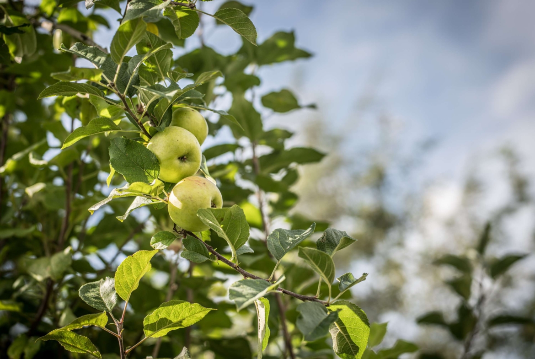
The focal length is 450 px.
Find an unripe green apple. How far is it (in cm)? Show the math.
Pixel: (192, 202)
Edge pixels: (176, 224), (208, 181)
Span in pixels = √((208 - 176)² + (224 - 181)²) = 54 px
Actual span ≈ 6.3 cm
Depth = focal length × actual span / span in pixels = 450 × 6.3 / 54 = 52.5 cm
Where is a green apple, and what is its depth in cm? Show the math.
Pixel: (176, 153)
Edge pixels: (166, 127), (185, 177)
Span in pixels = √((185 - 166)² + (177 - 127)²) = 53 px
Actual span ≈ 6.4 cm
Depth = focal length × actual span / span in pixels = 450 × 6.4 / 53 = 54.3 cm
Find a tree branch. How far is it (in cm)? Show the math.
Pixel: (251, 274)
Edge pixels: (177, 232), (328, 305)
Span in pixels = √((328 - 177)² + (305 - 232)²) = 168 px
Actual span ≈ 19.3 cm
Depth = focal length × actual span / span in pixels = 450 × 19.3 / 168 = 51.7 cm
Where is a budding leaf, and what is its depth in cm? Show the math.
Pixel: (173, 317)
Edge pixels: (142, 327), (214, 309)
Span in pixels = √((214 - 142)² + (327 - 309)²) = 74 px
Actual span ≈ 9.2 cm
Depth = focal length × actual span / span in pixels = 450 × 9.2 / 74 = 55.9 cm
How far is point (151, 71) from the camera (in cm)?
59.7
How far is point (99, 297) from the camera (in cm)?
57.1
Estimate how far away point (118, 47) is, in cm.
52.1
